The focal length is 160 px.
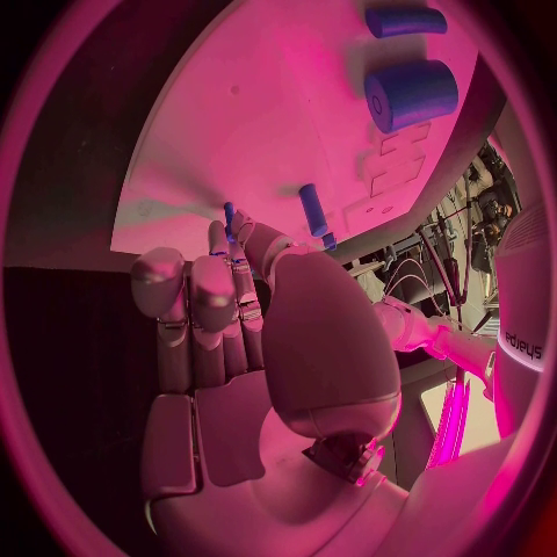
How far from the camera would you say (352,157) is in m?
0.120

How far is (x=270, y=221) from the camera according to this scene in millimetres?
193

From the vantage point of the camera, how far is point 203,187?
112mm

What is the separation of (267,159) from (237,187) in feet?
0.111

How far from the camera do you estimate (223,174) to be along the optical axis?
0.108 metres

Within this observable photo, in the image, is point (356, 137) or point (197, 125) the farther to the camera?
point (356, 137)

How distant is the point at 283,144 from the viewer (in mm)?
98

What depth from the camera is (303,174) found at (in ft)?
0.435

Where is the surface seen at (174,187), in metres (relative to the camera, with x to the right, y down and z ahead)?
(-0.077, -0.056, 0.099)

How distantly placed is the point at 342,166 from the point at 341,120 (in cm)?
5.0

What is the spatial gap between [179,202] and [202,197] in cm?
2.1

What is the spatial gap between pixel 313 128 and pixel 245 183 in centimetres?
6.7

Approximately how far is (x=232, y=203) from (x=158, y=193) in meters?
0.069

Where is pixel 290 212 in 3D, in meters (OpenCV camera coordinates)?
(0.020, -0.065, 0.188)

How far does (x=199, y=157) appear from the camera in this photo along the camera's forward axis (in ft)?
0.284

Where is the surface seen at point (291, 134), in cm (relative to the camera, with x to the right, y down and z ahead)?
(1.2, -8.1, 9.2)

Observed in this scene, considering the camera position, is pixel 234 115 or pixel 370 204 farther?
pixel 370 204

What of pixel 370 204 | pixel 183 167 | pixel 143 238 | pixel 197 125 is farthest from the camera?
pixel 370 204

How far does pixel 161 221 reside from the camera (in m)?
0.124

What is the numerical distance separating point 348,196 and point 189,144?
0.184 metres

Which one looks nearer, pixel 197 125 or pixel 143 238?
pixel 197 125

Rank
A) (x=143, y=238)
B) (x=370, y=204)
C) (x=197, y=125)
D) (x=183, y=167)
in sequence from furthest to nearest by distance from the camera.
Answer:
(x=370, y=204), (x=143, y=238), (x=183, y=167), (x=197, y=125)

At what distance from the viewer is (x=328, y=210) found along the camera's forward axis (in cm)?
20.4
